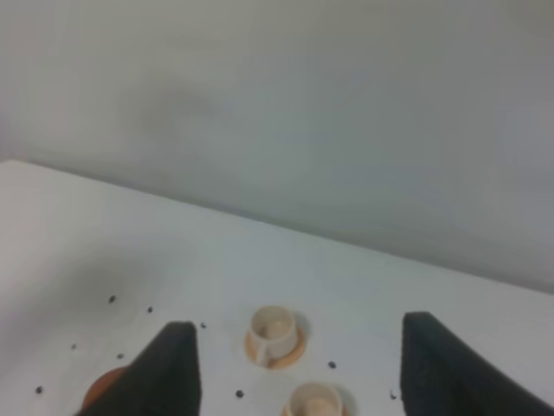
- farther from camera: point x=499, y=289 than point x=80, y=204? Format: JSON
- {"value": false}
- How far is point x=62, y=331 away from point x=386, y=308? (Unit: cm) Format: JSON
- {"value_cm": 42.4}
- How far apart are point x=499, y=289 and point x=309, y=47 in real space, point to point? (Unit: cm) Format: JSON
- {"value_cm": 40.2}
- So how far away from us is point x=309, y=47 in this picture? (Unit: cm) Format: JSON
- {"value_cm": 61.3}
